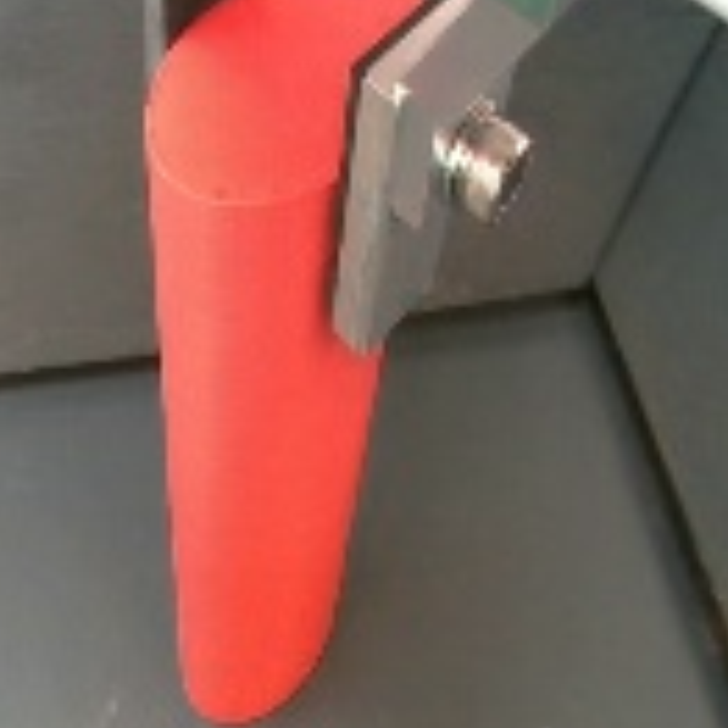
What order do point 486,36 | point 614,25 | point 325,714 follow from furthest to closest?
point 614,25 → point 325,714 → point 486,36

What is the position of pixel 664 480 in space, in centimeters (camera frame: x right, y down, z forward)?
(9.4, 2.8, 29.3)

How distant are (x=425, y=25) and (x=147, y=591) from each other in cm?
17.6

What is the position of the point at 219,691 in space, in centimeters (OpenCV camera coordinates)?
(-3.8, 6.5, 22.7)

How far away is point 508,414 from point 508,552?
40mm

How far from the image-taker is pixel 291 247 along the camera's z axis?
0.13m

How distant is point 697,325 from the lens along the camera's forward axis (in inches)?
11.37

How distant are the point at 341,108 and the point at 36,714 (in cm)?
16.7

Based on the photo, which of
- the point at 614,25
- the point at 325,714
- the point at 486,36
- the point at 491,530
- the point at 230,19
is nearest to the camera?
the point at 486,36

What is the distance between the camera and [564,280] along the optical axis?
317 millimetres

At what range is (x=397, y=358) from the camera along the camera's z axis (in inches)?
12.06

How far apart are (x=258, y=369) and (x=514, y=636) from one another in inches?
5.60

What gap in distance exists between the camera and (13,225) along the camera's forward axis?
271 mm

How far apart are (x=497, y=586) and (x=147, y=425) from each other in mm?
117

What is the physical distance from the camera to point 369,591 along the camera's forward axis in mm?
262

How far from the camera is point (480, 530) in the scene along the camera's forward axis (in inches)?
10.90

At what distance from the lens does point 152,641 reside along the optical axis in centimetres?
24.6

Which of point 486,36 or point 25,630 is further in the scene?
point 25,630

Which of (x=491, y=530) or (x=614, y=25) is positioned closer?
(x=491, y=530)

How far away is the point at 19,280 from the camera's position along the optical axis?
27.3 cm

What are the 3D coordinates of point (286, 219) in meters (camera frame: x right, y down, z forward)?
(-0.012, -0.016, 0.127)

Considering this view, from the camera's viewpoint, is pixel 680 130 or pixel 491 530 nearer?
pixel 491 530

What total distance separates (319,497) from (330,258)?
5.4cm
